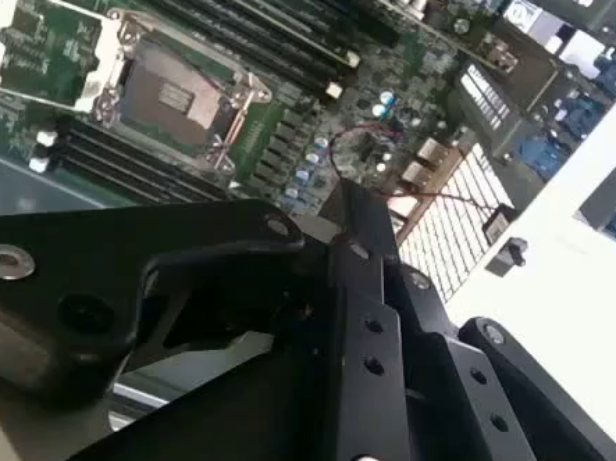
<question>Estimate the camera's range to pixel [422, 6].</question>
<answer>It's 25.1 centimetres away.</answer>
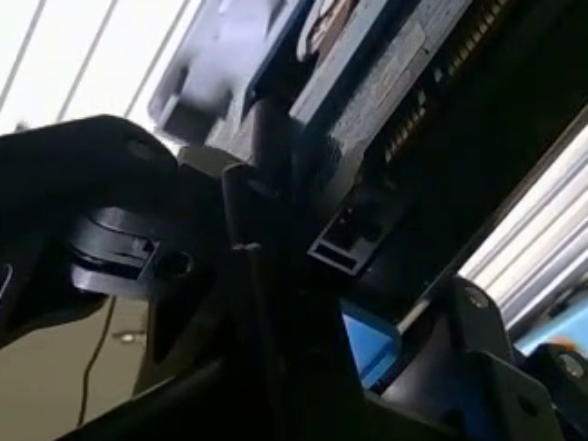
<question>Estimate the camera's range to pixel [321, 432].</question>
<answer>It's 7.3 centimetres away.</answer>
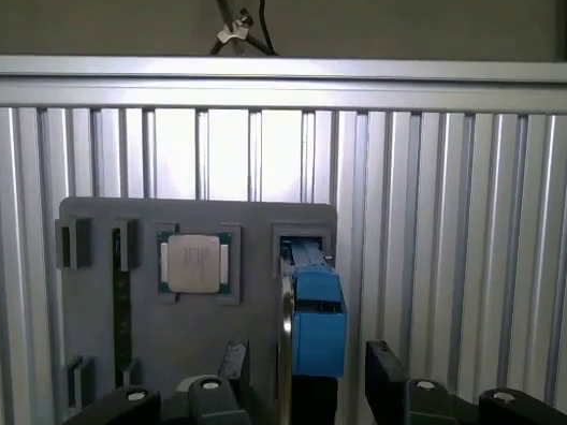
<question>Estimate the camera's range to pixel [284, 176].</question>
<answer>It's 32.0 centimetres away.</answer>
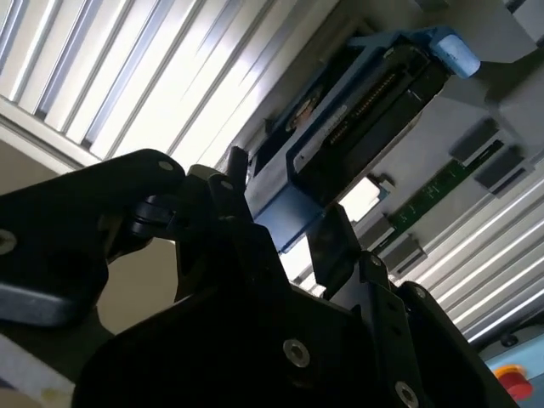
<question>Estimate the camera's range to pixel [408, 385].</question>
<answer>It's 6.9 centimetres away.</answer>
